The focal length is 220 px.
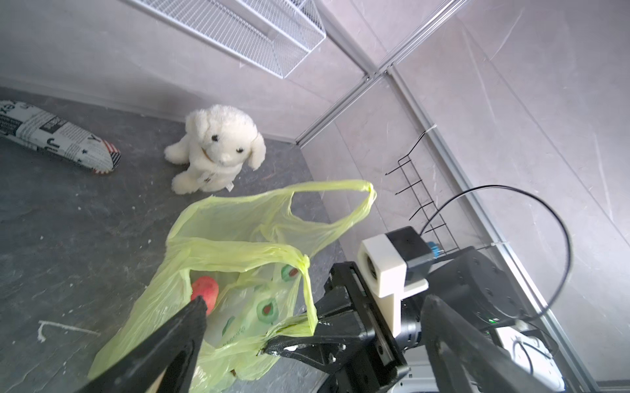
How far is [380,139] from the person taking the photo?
2.737ft

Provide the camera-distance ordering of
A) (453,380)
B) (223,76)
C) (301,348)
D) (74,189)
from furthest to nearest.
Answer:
1. (223,76)
2. (74,189)
3. (301,348)
4. (453,380)

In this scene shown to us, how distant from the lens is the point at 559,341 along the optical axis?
560 millimetres

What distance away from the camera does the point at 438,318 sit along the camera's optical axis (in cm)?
8.4

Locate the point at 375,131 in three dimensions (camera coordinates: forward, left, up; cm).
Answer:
(84.6, -23.4, 20.2)

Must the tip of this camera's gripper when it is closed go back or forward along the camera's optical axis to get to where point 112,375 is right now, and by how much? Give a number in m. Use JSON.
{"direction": "back", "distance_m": 0.037}

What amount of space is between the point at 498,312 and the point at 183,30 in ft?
2.078

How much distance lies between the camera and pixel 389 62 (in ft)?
2.569

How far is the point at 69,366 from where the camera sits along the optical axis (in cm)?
29.3

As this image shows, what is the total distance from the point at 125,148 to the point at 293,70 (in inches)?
18.40

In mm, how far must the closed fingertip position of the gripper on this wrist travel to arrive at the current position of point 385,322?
128

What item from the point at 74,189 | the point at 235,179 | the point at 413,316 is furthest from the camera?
the point at 235,179

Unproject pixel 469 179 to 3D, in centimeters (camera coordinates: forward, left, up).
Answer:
(66.2, -46.5, 2.4)

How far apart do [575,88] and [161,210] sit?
3.321 feet

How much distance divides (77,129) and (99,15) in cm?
18.7

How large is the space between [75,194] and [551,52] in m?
1.094

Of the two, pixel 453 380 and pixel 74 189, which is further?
pixel 74 189

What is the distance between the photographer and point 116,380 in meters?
0.057

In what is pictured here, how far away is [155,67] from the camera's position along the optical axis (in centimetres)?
48.2

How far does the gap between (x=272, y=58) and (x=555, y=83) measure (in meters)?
0.721

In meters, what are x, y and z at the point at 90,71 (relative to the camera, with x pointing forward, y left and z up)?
(0.437, 0.445, 0.217)

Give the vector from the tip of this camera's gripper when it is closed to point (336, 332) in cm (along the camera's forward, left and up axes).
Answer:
(8.3, -1.8, -5.9)

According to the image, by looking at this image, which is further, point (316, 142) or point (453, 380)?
point (316, 142)

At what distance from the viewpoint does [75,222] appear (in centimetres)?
36.0

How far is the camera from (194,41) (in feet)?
1.553

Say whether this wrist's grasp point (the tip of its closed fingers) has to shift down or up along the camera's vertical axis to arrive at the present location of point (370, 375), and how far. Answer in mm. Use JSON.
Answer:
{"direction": "down", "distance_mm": 93}
